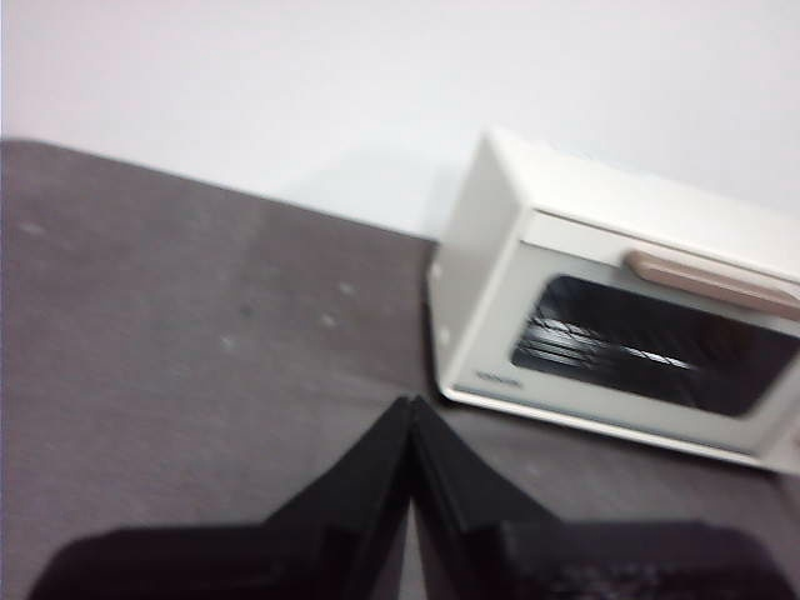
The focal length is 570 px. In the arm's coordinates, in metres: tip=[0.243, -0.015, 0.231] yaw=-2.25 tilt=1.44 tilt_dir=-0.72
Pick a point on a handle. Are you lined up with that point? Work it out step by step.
Handle: at (654, 269)
Going straight down, the gripper lands: below the image
Offset right in the image ≈ 0.174 m
Offset up in the image ≈ 0.242 m
Image right, in the arm's axes = (cos(yaw), sin(yaw)) = (cos(-2.25), sin(-2.25)) = (-0.628, -0.778)
Image up, in the arm's axes = (-sin(yaw), cos(yaw)) = (0.778, -0.628)
Move = offset right × image right + offset up × image up = 0.174 × (-0.628, -0.778) + 0.242 × (0.778, -0.628) = (0.079, -0.287) m
Target = tip + move = (0.243, -0.015) + (0.079, -0.287) = (0.322, -0.302) m
Distance to move = √(0.079² + (-0.287)²) = 0.298 m
Lined up (within 0.02 m)? 0.298 ≥ 0.02, so no
